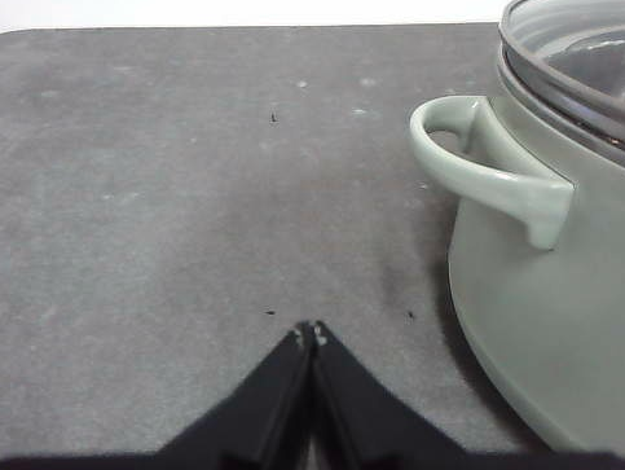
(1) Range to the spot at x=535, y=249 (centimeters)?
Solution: 20.7 centimeters.
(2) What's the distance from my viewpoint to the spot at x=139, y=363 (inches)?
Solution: 11.1 inches.
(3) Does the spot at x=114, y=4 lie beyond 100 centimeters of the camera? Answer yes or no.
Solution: No.
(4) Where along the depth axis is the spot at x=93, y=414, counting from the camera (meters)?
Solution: 0.258 meters.
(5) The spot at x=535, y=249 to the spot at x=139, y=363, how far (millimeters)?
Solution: 186 millimeters.
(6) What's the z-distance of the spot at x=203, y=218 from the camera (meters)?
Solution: 0.384 meters.
